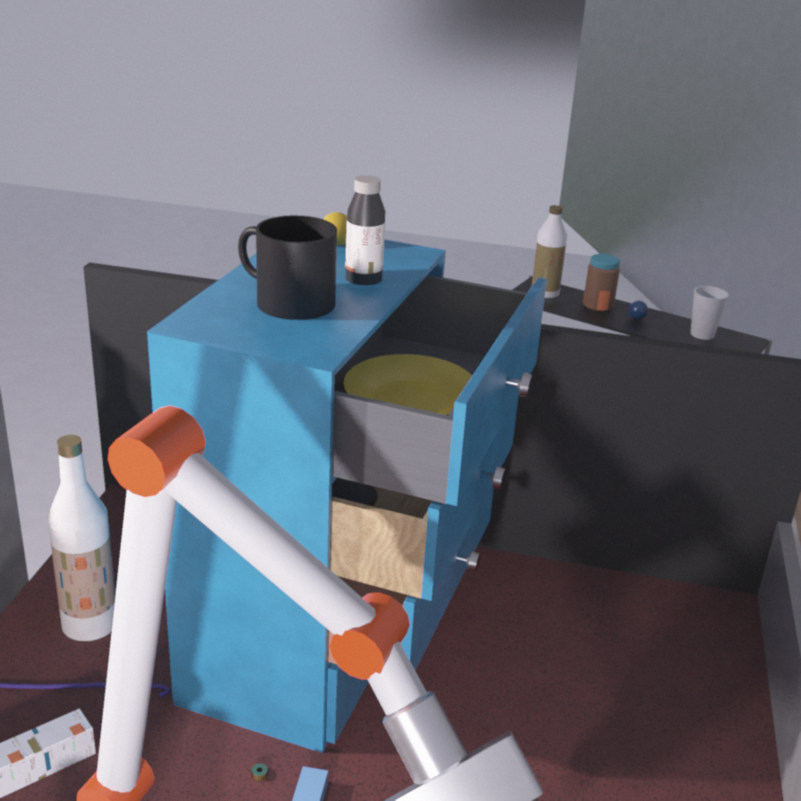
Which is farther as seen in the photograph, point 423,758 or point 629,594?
point 629,594

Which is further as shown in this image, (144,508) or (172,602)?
(172,602)

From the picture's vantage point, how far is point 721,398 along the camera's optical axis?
149.7 centimetres

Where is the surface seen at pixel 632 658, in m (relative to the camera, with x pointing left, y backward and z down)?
(-0.327, -1.495, 0.364)

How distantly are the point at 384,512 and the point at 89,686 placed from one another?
0.530 m

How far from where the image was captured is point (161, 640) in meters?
1.477

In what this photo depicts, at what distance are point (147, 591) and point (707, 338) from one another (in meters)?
1.705

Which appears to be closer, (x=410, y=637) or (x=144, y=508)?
(x=144, y=508)

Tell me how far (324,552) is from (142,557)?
0.299 metres

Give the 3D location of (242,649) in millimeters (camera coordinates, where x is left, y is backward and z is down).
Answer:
(191, -1282, 301)

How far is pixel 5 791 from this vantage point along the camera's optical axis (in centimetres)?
123.2

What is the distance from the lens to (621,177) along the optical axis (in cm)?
517.8

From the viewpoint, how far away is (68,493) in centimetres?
137.3

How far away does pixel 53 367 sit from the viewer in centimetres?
408.9

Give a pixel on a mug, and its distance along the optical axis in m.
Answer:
[293,266], 1.133 m

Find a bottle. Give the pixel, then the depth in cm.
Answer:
(81, 549), 139.5 cm

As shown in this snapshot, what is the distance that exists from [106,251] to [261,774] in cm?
424.9

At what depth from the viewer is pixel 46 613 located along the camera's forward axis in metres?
1.512

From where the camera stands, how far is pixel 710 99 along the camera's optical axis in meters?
4.339
